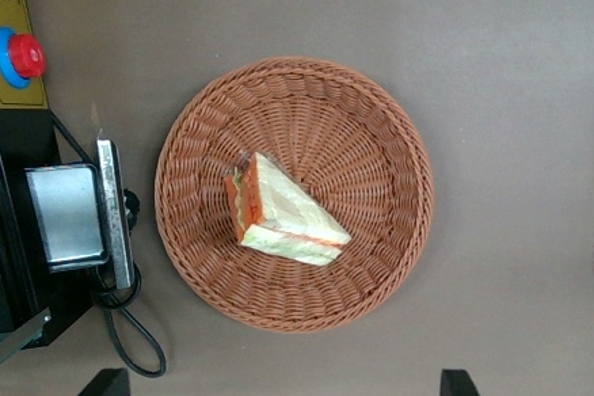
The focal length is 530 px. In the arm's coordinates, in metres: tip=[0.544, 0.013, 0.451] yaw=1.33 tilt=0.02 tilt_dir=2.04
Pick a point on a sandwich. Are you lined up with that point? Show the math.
Sandwich: at (288, 216)
Where the gripper would land: (308, 201)
Offset right in the image ≈ -0.019 m
Offset up in the image ≈ -0.007 m
Image right, in the arm's axes = (cos(yaw), sin(yaw)) = (cos(1.33), sin(1.33)) = (0.238, 0.971)
Image up, in the arm's axes = (-sin(yaw), cos(yaw)) = (-0.971, 0.238)
Move = offset right × image right + offset up × image up = -0.019 × (0.238, 0.971) + (-0.007) × (-0.971, 0.238) = (0.002, -0.020) m
New position = tip + move = (0.544, 0.013) + (0.002, -0.020) = (0.546, -0.007) m
Length of the move = √(0.002² + (-0.020)²) = 0.02010 m
Lined up (within 0.02 m)? 0.02010 ≥ 0.02, so no
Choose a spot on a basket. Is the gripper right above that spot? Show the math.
Basket: at (380, 134)
Where the gripper would land: (308, 201)
Offset right in the image ≈ 0.079 m
Offset up in the image ≈ 0.068 m
Image right, in the arm's axes = (cos(yaw), sin(yaw)) = (cos(1.33), sin(1.33)) = (0.238, 0.971)
Image up, in the arm's axes = (-sin(yaw), cos(yaw)) = (-0.971, 0.238)
Move = offset right × image right + offset up × image up = 0.079 × (0.238, 0.971) + 0.068 × (-0.971, 0.238) = (-0.047, 0.093) m
New position = tip + move = (0.544, 0.013) + (-0.047, 0.093) = (0.497, 0.106) m
Length of the move = √((-0.047)² + 0.093²) = 0.104 m
Lined up (within 0.02 m)? 0.104 ≥ 0.02, so no
